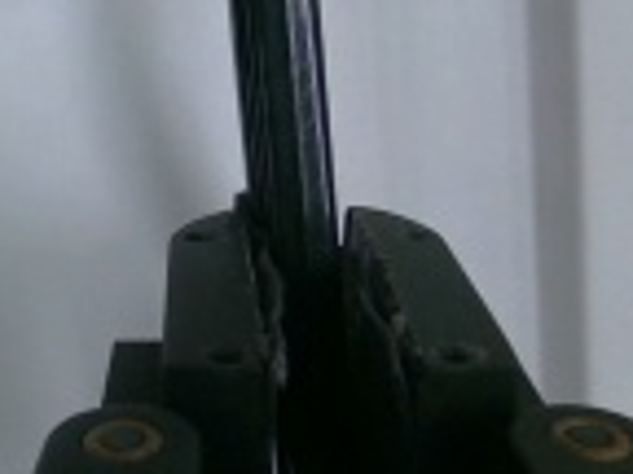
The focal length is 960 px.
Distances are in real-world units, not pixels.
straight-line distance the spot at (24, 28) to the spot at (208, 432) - 9.3 centimeters
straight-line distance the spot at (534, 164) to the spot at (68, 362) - 9.0 centimeters
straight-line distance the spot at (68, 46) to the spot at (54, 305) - 4.2 centimeters
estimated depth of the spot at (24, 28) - 14.6 centimeters
